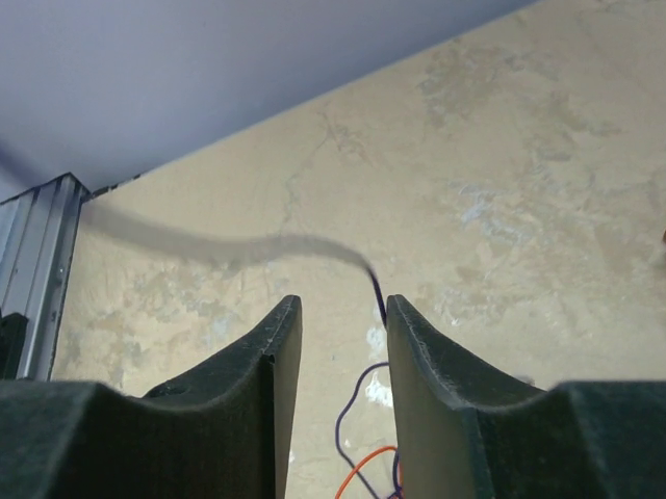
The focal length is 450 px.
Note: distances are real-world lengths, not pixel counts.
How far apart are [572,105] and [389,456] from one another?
0.991 feet

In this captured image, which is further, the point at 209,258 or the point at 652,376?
the point at 209,258

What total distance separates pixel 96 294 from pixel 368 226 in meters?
0.252

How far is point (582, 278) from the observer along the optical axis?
269 mm

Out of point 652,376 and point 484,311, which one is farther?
point 484,311

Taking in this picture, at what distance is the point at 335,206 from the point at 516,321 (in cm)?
17.2

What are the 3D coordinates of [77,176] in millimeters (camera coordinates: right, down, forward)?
(-301, -86, 540)

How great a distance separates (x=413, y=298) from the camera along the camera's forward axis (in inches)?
11.80

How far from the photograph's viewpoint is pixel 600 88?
0.356m

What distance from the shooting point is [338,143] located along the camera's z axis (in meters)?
0.421

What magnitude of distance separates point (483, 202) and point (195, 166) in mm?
298

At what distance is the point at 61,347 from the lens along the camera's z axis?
38.1cm

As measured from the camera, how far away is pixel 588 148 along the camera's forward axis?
326mm

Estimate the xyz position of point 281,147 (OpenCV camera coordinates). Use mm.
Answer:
(-50, -100, 447)

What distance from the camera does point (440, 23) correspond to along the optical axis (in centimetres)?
50.0

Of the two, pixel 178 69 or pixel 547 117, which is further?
pixel 178 69

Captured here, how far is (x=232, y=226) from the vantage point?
40.1 centimetres
